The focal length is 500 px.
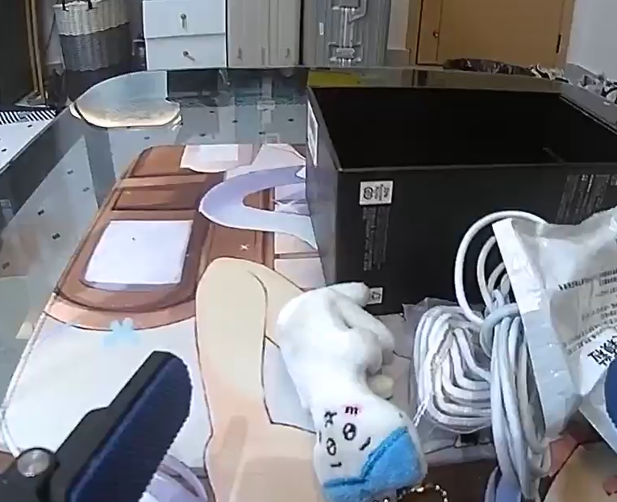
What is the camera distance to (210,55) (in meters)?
1.886

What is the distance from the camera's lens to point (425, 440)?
169 mm

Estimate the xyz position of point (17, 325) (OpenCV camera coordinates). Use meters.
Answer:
(-0.149, 0.040, 0.218)

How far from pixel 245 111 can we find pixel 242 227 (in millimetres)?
253

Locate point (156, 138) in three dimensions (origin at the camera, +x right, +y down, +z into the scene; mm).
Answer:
(-141, -99, 431)

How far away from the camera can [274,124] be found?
46.9cm

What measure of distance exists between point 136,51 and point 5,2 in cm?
70.2

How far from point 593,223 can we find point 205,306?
0.176 m

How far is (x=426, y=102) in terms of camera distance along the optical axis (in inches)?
11.45

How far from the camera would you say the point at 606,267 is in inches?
6.27

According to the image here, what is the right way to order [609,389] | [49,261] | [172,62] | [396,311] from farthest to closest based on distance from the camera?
[172,62]
[49,261]
[396,311]
[609,389]

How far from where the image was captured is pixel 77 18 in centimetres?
172.8

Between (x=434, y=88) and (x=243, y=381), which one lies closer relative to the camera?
(x=243, y=381)

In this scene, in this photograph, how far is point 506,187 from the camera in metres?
0.197

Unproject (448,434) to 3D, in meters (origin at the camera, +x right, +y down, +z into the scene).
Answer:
(0.049, 0.069, 0.171)

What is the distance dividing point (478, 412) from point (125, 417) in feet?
0.401

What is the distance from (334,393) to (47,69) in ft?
8.019

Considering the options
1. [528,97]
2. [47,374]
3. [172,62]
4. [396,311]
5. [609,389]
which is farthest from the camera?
[172,62]

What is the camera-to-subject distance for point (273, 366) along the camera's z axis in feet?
0.663

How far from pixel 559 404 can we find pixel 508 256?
49mm

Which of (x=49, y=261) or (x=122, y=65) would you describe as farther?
(x=122, y=65)

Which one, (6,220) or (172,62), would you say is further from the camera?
(172,62)

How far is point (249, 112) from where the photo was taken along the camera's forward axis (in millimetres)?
502
